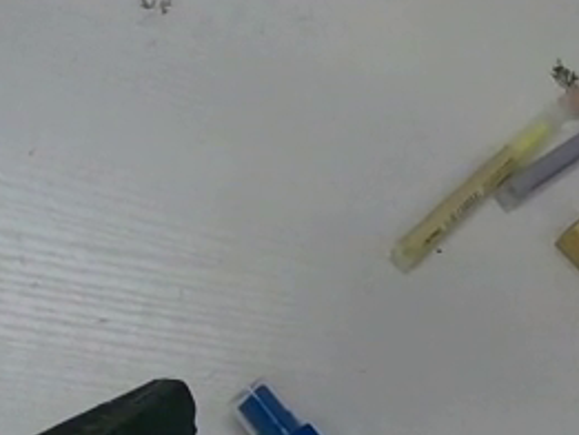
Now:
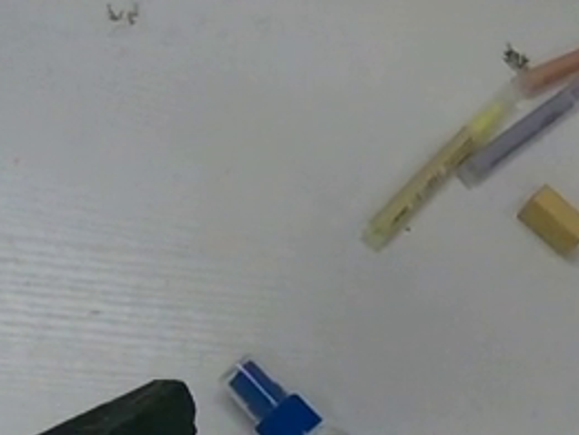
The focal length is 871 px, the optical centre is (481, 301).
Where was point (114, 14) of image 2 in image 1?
[146, 2]
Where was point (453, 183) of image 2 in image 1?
[490, 204]
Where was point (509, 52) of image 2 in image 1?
[558, 68]
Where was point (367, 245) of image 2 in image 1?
[395, 265]
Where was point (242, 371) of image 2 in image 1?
[254, 396]
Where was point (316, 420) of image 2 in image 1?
out of view
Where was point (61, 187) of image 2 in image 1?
[76, 183]
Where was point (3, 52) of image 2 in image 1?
[26, 34]
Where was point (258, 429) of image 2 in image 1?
out of view
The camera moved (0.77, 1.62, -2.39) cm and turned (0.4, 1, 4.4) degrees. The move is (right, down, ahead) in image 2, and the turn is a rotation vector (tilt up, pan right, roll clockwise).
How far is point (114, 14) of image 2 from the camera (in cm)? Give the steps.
In image 1: (146, 2)
Lens distortion: small
Without the rotation = (146, 2) rotated by (-0.4, -1, -4.4) degrees = (107, 34)
Parallax in y = 34 - 14 = 20 px
Pixels from centre = 34 - 301 = -267 px
Depth = (focal length * move down - pixels from centre * move ahead) / parallax = (871 * 1.62 - (-267) * (-2.39)) / 20 = (1411.02 - 638.13) / 20 = 772.89 / 20 = 38.6 cm
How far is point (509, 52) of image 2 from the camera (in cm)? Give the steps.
In image 1: (558, 68)
Lens distortion: small
Without the rotation = (558, 68) rotated by (-0.4, -1, -4.4) degrees = (525, 70)
Parallax in y = 70 - 52 = 18 px
Pixels from centre = 70 - 301 = -231 px
Depth = (focal length * move down - pixels from centre * move ahead) / parallax = (871 * 1.62 - (-231) * (-2.39)) / 18 = (1411.02 - 552.09) / 18 = 858.93 / 18 = 47.7 cm
